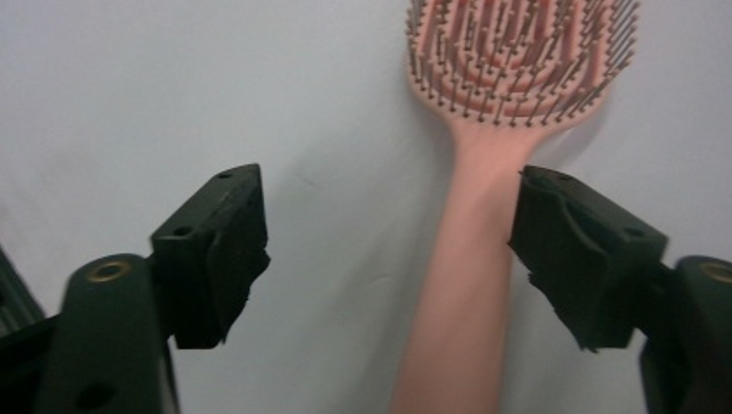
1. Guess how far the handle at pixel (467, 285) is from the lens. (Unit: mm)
It's about 108 mm away.
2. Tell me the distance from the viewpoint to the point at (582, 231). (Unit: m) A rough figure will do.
0.08 m from the camera.
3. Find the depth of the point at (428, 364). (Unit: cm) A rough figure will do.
Close to 10 cm.
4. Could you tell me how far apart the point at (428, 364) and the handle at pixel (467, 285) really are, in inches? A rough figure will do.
approx 1 in
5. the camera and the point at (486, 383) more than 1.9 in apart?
Yep.
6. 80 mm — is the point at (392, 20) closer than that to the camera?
Nope.
